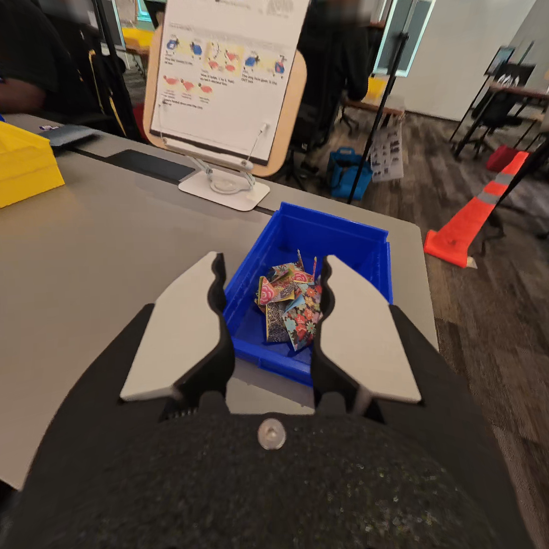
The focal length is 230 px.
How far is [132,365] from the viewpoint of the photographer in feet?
0.218

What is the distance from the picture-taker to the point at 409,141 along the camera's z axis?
3777mm

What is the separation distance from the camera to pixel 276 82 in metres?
0.458

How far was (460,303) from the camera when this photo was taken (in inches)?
56.22

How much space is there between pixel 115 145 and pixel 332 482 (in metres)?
1.023

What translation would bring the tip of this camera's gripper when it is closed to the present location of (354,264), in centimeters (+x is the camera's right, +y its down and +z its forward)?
(17.1, -1.2, 35.0)

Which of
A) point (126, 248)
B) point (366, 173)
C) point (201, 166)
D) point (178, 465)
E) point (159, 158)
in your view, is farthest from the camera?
point (366, 173)

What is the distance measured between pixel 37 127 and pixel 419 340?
4.322 ft

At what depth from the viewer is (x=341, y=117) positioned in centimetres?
371.3

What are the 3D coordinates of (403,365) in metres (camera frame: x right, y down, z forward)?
(0.038, 0.027, 0.068)

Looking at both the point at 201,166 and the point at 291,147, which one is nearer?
the point at 201,166

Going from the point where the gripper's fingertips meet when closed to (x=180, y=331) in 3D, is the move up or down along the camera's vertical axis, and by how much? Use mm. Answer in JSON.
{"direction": "down", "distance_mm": 30}

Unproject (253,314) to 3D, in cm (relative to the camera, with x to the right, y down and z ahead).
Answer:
(-3.5, 6.8, 39.1)

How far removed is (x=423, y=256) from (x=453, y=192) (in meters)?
2.749

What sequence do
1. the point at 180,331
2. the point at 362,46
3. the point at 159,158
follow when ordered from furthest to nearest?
the point at 362,46 → the point at 159,158 → the point at 180,331

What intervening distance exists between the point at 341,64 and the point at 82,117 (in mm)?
1482

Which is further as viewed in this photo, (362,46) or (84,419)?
(362,46)

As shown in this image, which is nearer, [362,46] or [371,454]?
[371,454]

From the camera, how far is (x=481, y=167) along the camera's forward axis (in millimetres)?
3322

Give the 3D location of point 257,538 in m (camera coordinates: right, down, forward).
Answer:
(-0.003, 0.042, 0.037)

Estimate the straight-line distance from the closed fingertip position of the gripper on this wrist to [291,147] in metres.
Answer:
1.870

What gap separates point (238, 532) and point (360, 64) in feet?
6.784

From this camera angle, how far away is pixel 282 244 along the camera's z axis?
516 mm

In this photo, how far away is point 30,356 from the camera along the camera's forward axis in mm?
304

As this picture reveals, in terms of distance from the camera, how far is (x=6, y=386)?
279mm

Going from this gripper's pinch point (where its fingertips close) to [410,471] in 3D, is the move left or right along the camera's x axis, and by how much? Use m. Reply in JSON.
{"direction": "right", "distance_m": 0.027}

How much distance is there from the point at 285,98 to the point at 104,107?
1354 millimetres
